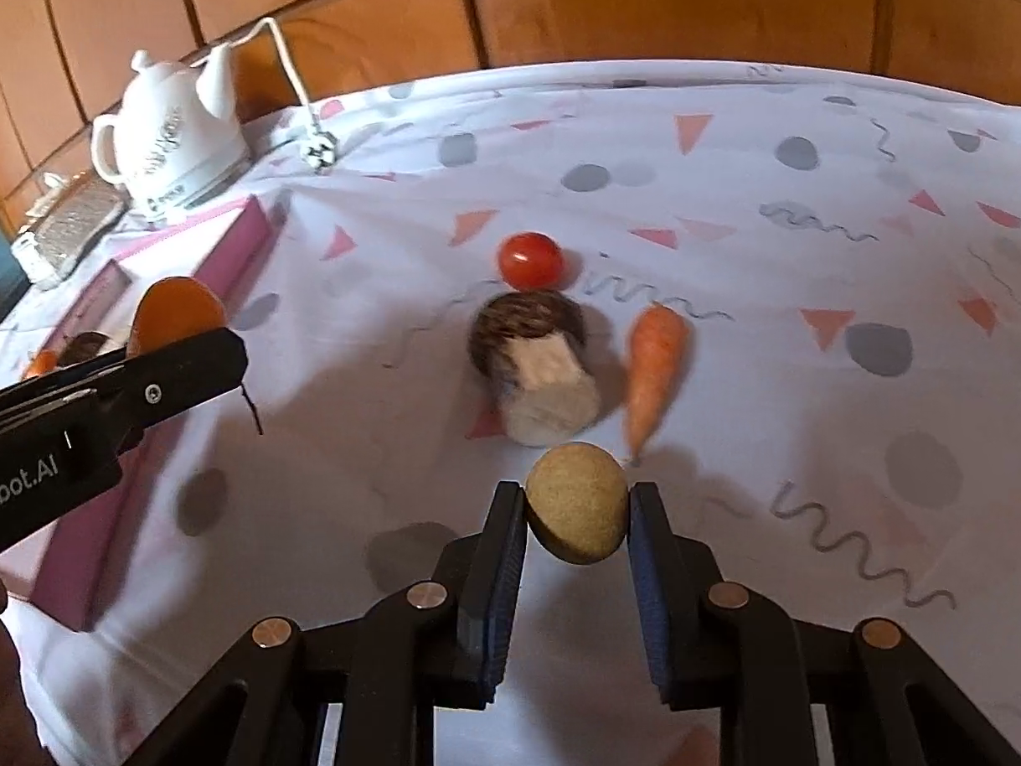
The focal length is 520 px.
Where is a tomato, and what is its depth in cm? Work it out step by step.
Pixel: (532, 261)
Edge pixels: (496, 261), (568, 261)
Apparent size = 568 - 496 = 72 px
Real size ≈ 3.2 cm
Distance = focal length × real size / apparent size = 520 × 3.2 / 72 = 23.1 cm
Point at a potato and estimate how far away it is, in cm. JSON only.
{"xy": [575, 503], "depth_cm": 11.1}
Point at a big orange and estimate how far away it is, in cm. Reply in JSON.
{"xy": [174, 311], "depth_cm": 12.1}
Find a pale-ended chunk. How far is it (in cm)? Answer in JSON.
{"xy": [549, 395], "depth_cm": 15.5}
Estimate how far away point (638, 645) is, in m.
0.118
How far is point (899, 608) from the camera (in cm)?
11.1
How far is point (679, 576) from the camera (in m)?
0.084
